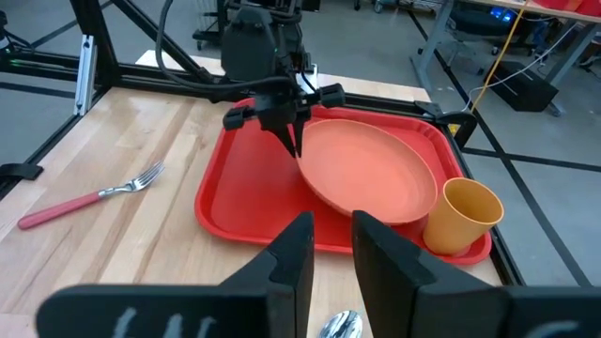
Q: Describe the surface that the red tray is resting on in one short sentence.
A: The red tray is resting on a light wooden tabletop.
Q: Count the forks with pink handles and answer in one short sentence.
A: There is one fork with a pink handle.
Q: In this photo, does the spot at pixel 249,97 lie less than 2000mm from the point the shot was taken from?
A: yes
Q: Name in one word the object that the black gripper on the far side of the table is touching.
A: Plate
